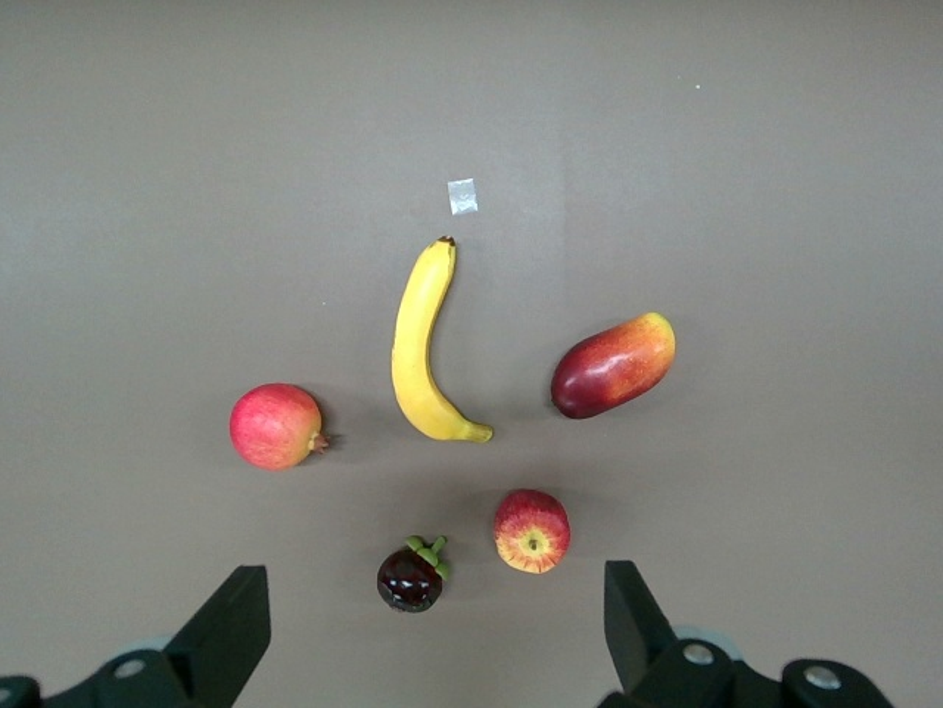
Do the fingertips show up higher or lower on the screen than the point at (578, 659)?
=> The fingertips are higher in the picture.
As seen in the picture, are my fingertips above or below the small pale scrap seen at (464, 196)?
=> In the picture, the fingertips are below the small pale scrap seen at (464, 196).
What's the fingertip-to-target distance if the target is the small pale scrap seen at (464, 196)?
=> The Euclidean distance from the gripper fingertips to the small pale scrap seen at (464, 196) is 41.2 cm.
